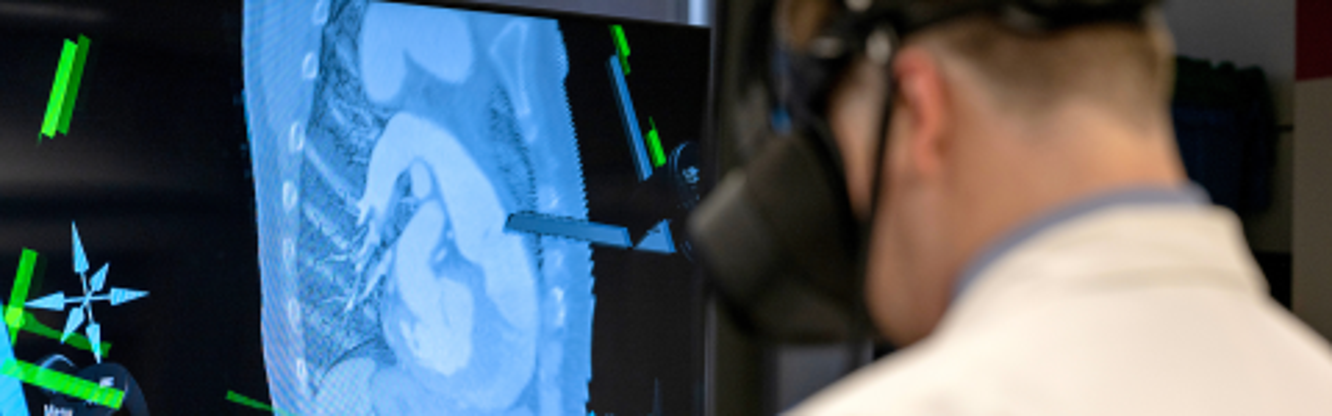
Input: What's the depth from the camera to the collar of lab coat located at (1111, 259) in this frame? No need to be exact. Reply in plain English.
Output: The collar of lab coat located at (1111, 259) appears at a camera distance of 59 centimetres.
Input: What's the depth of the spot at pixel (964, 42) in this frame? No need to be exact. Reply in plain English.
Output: The spot at pixel (964, 42) appears at a camera distance of 67 centimetres.
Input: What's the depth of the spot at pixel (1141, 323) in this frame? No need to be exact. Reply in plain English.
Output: The spot at pixel (1141, 323) appears at a camera distance of 57 centimetres.
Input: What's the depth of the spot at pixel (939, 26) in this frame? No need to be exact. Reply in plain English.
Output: The spot at pixel (939, 26) appears at a camera distance of 68 centimetres.
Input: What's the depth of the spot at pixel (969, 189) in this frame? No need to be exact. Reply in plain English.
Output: The spot at pixel (969, 189) appears at a camera distance of 67 centimetres.
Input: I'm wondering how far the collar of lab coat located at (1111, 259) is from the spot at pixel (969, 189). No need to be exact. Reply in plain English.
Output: The Euclidean distance from the spot at pixel (969, 189) to the collar of lab coat located at (1111, 259) measures 10 centimetres.
